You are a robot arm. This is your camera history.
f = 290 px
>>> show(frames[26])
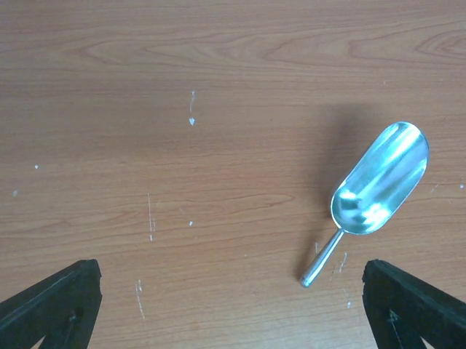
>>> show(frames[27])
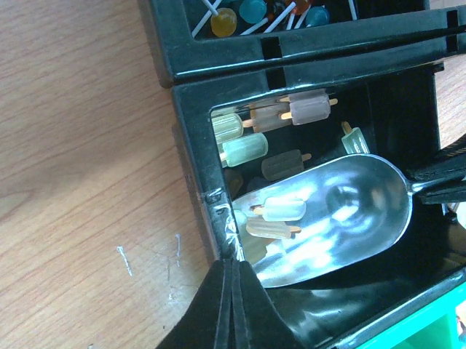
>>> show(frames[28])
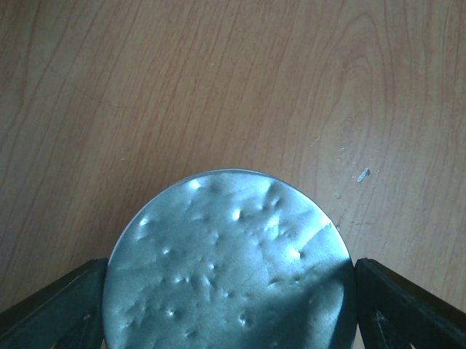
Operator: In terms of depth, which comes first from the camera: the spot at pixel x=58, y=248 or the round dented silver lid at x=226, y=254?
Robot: The round dented silver lid at x=226, y=254.
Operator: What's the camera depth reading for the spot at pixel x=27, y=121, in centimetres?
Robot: Around 15.8 cm.
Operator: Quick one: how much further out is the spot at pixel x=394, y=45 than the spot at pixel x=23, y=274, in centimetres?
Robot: Around 3.0 cm.
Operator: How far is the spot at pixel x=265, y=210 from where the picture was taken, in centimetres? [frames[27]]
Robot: Around 16.8 cm.
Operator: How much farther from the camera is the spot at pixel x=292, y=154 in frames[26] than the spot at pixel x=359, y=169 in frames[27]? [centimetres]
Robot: 14.9 cm.
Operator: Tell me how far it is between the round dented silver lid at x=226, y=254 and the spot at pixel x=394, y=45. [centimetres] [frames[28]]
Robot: Around 17.5 cm.
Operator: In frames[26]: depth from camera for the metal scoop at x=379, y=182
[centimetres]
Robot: Around 27.6 cm.
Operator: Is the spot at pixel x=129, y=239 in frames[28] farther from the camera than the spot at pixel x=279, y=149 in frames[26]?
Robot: No.
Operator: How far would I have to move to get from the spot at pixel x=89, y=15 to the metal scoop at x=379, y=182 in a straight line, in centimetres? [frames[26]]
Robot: Around 35.8 cm.
